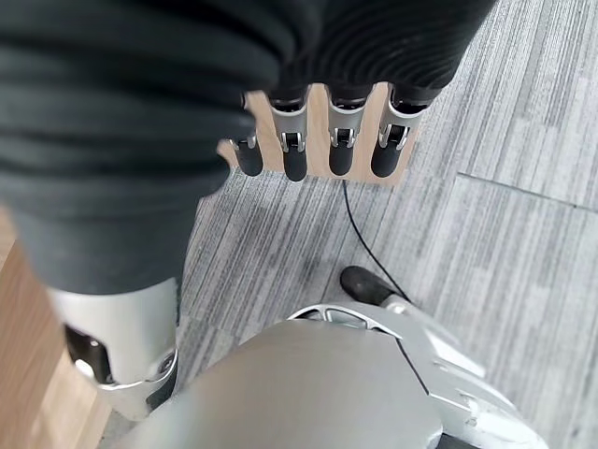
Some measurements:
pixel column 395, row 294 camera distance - 572 millimeters
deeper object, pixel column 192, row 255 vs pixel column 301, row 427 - Pixel column 192, row 255
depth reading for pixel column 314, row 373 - 121 millimeters
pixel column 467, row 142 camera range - 632 millimeters
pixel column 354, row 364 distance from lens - 134 millimeters
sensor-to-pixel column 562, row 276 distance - 559 millimeters
